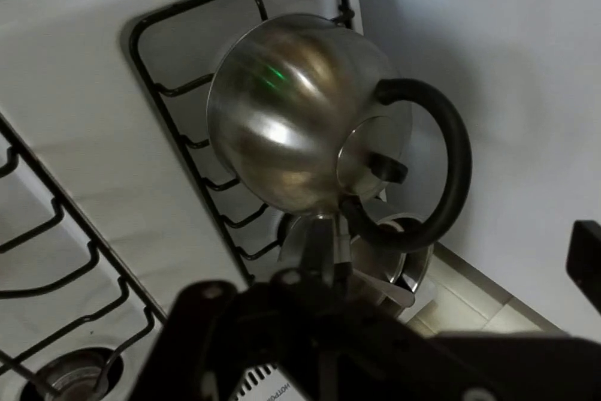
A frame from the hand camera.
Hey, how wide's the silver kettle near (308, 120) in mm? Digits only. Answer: 167
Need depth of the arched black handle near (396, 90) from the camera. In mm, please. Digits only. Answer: 369
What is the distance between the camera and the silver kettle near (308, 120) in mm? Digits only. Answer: 363
